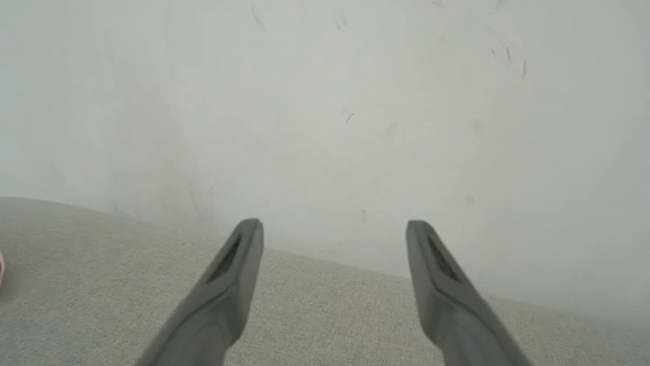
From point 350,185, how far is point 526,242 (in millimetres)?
216

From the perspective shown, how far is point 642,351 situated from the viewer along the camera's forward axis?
27.4 centimetres

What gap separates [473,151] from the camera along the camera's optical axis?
412 millimetres

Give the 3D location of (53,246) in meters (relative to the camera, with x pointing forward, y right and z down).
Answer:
(0.368, -0.263, 0.062)

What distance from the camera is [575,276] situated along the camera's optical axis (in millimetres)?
422

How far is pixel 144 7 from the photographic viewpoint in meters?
0.483

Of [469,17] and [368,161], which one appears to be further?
[368,161]

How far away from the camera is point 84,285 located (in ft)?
1.010

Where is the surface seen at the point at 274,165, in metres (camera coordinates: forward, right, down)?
(0.504, -0.068, -0.023)

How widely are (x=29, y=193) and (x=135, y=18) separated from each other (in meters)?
0.439

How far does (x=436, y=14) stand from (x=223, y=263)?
0.367 metres

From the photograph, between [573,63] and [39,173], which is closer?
[573,63]

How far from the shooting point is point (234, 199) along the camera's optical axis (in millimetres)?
549

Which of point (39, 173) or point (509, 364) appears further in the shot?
point (39, 173)

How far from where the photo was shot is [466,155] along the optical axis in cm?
41.6

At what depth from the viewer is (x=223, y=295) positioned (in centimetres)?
8.4

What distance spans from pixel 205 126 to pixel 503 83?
1.222ft

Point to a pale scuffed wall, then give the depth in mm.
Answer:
[383, 61], 409 mm
